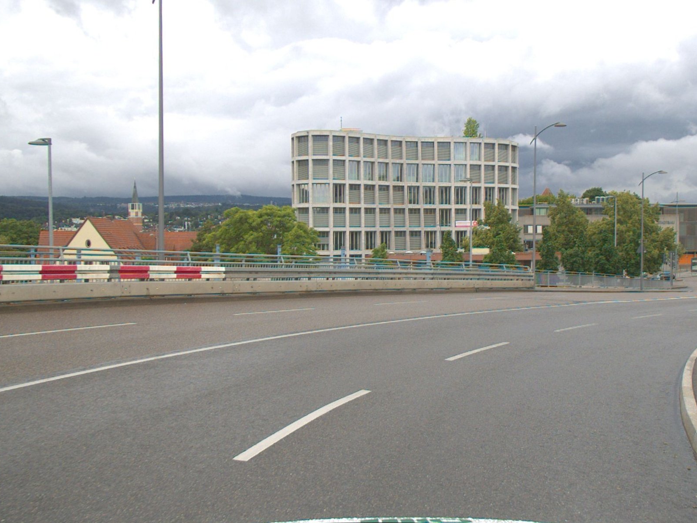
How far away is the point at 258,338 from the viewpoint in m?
12.3

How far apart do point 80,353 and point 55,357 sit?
14.3 inches

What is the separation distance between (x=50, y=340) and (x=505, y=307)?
14114mm

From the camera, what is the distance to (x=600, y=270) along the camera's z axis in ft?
179

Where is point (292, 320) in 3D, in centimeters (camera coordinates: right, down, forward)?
(-120, 122, 1514)

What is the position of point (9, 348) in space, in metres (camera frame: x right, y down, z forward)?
(-4.77, 1.16, 10.16)

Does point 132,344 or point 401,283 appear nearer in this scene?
point 132,344

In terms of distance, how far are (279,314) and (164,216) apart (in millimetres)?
4895

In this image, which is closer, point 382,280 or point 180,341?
point 180,341

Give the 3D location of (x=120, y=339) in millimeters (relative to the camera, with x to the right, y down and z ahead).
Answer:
(-3627, 1188, 11369)

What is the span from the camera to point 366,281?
2635cm

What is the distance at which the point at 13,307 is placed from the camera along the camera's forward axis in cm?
1493

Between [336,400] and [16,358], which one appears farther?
[16,358]

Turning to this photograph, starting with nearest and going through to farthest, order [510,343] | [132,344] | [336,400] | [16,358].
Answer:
[336,400] < [16,358] < [132,344] < [510,343]

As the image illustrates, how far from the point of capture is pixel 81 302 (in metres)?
16.4

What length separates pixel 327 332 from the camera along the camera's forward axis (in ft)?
44.2

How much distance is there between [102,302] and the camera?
16.9 meters

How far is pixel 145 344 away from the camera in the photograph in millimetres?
10966

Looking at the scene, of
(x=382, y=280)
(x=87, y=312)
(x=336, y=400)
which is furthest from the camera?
(x=382, y=280)

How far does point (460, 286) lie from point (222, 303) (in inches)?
584

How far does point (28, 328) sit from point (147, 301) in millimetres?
5458

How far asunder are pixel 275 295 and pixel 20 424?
16.1 meters

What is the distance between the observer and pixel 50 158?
69.7 ft
